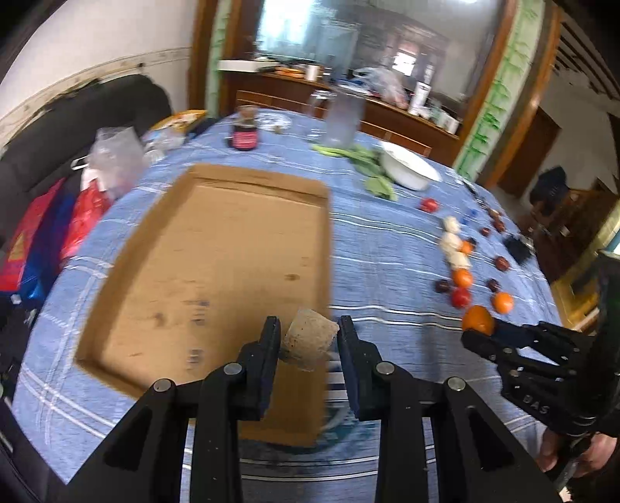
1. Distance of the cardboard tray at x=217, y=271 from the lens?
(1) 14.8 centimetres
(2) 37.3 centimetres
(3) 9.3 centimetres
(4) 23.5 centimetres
4
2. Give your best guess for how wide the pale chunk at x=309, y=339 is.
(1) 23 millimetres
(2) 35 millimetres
1
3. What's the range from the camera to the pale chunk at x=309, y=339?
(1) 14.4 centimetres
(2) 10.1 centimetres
2
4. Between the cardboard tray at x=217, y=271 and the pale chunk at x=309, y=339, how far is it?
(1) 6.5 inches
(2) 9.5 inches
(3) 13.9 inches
1
